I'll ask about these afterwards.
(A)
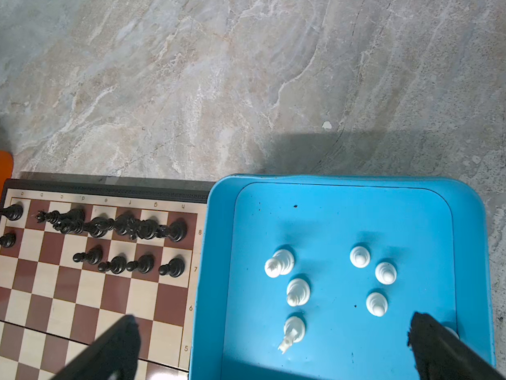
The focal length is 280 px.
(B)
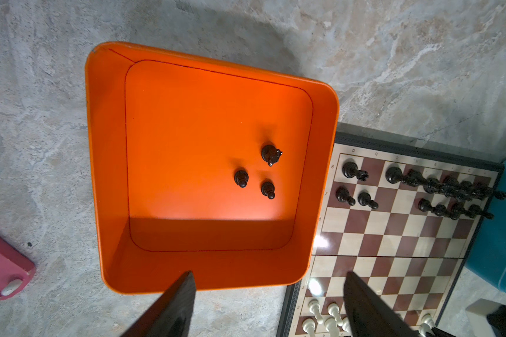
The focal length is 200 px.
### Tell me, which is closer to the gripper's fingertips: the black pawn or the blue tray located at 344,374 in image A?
blue tray

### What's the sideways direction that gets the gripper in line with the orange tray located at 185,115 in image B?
left

